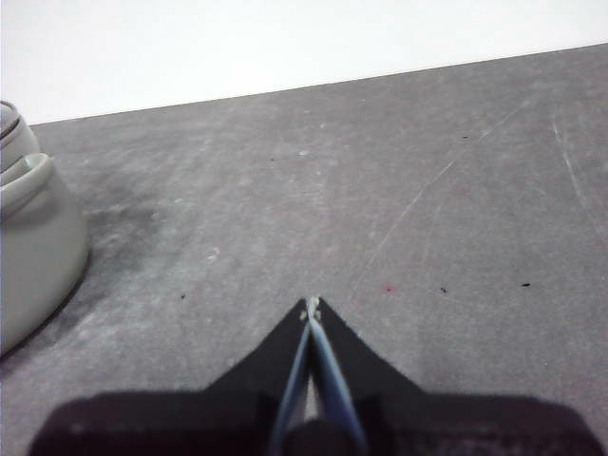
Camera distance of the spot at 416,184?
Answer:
41.3 cm
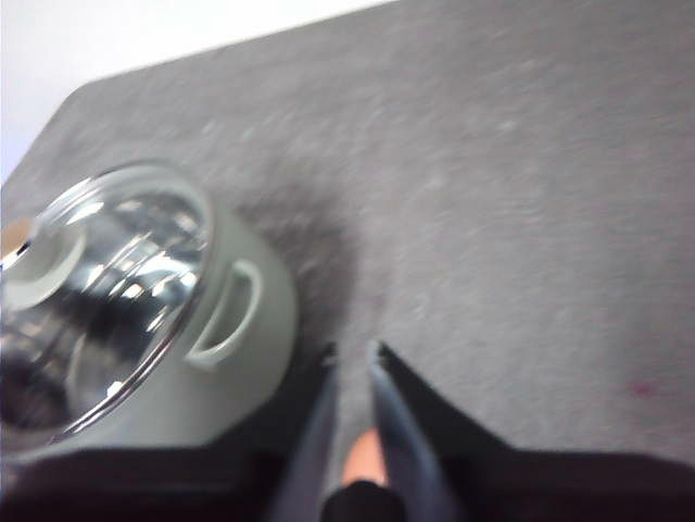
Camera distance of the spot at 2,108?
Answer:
90.7 cm
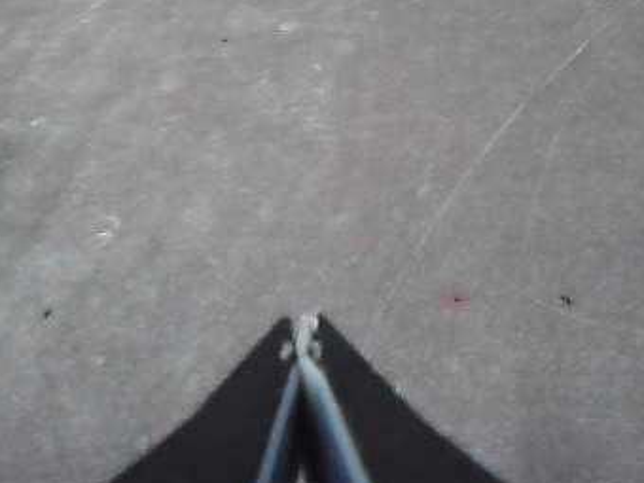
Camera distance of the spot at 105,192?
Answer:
39.9 cm
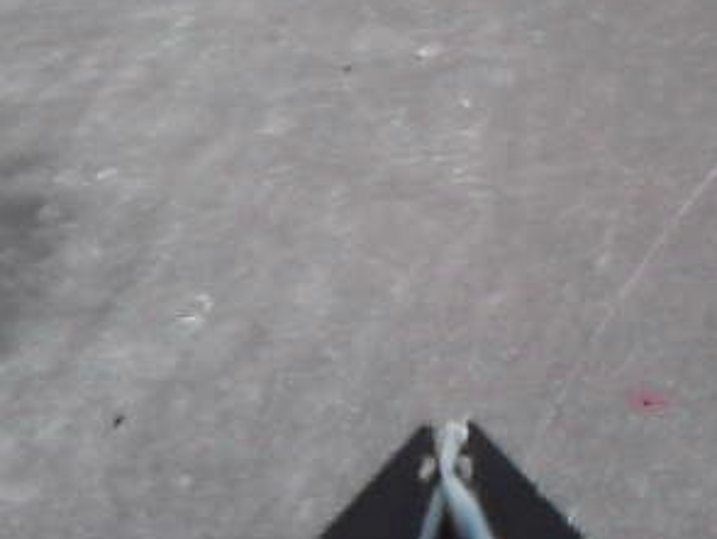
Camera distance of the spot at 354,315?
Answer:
36.1 cm
